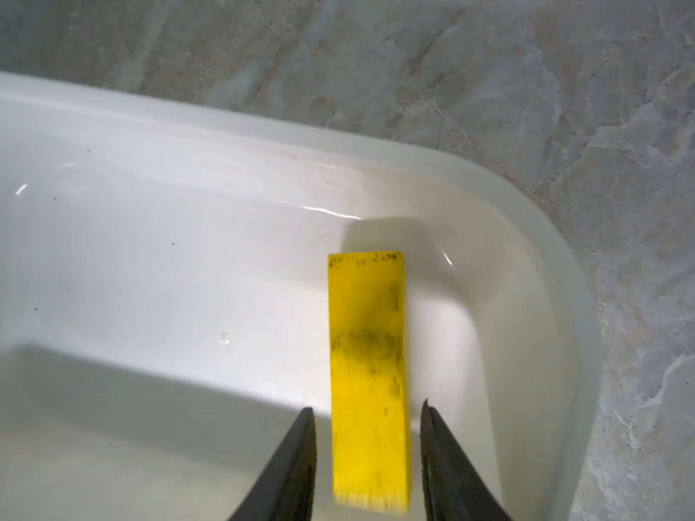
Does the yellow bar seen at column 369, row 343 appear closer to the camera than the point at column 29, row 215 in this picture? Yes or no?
yes
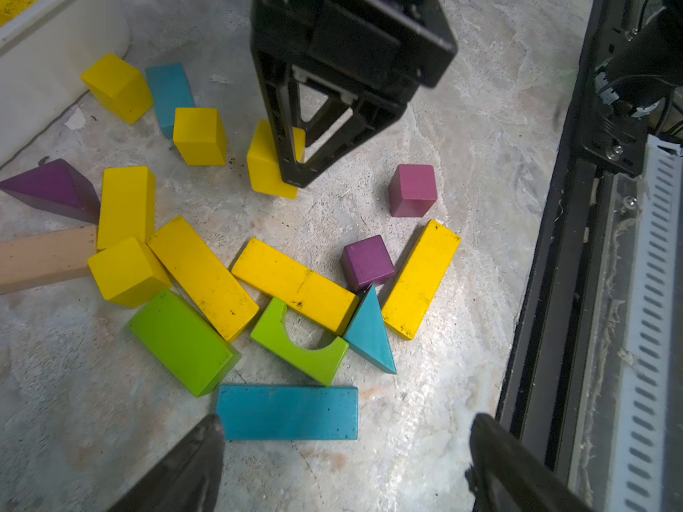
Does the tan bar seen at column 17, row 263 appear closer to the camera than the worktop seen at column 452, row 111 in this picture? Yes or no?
yes
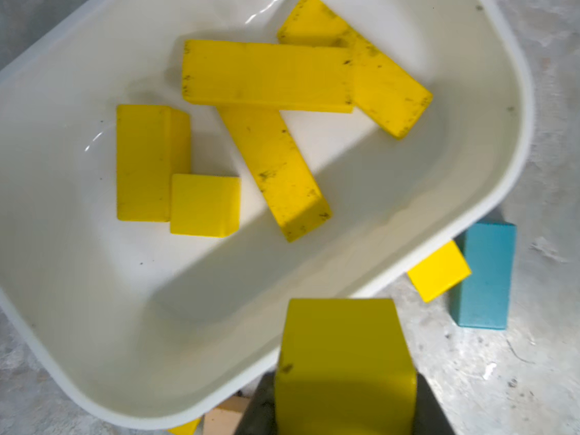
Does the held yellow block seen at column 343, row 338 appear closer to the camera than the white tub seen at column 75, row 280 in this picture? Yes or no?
yes
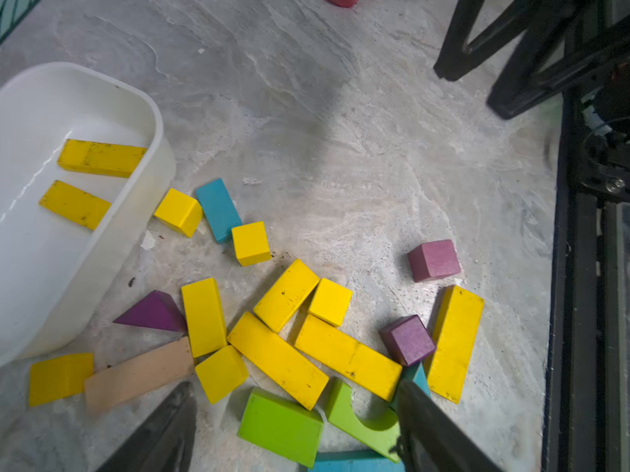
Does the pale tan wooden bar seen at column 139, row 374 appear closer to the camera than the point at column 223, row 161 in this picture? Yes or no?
yes
